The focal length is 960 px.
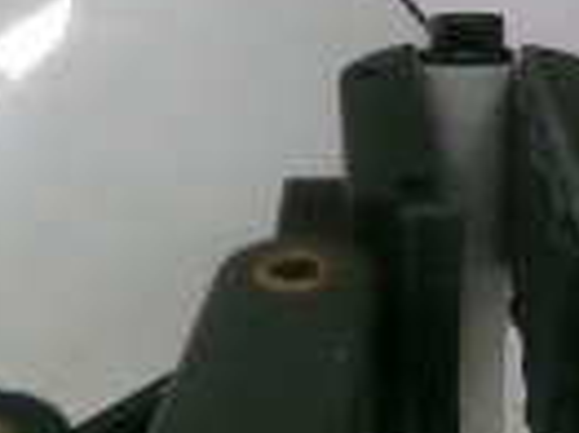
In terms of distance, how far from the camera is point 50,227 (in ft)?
0.730

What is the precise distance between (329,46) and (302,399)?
0.218 metres

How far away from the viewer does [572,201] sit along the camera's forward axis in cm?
8.5

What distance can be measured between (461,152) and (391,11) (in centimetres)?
18.9

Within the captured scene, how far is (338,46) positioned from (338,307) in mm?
209

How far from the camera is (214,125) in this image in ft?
0.819

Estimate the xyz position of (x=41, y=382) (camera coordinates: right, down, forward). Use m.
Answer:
(-0.052, 0.035, 0.213)

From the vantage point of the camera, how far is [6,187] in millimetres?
220

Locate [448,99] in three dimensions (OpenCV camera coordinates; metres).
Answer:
(0.019, -0.013, 0.109)

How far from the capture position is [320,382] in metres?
0.068

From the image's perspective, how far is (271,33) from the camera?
0.266m

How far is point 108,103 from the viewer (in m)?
0.237

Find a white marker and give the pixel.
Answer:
(470, 333)

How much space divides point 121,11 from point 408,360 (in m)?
0.179

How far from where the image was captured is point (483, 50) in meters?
0.112
